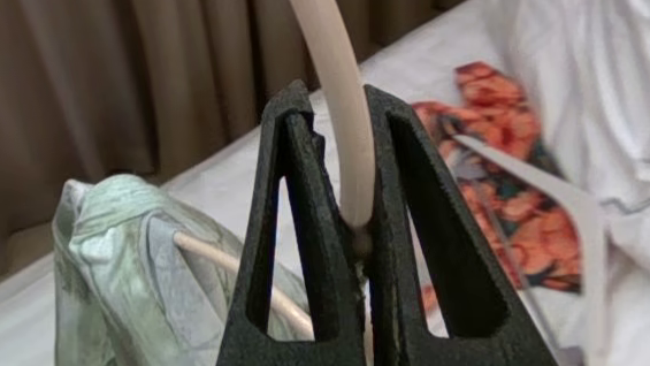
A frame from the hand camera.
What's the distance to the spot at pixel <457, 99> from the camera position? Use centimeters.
The distance between the lens and the spot at pixel <457, 99> is 126.3 cm.
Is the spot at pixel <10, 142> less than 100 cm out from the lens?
Nope
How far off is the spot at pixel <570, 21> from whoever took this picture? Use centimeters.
From the lens, the spot at pixel <570, 21> is about 113.7 cm away.
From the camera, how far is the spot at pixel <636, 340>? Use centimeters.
The camera sees the spot at pixel <636, 340> at a depth of 94.0 cm.
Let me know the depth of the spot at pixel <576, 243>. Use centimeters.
The spot at pixel <576, 243> appears at a camera distance of 100.5 cm.
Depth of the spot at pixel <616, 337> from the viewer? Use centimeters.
The spot at pixel <616, 337> is at a depth of 94.3 cm.
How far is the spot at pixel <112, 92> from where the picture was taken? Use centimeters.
The scene depth at the spot at pixel <112, 92> is 194.5 cm.
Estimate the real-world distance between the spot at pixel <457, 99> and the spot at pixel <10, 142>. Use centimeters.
A straight line from the spot at pixel <457, 99> to the spot at pixel <10, 142> would be 121.0 cm long.
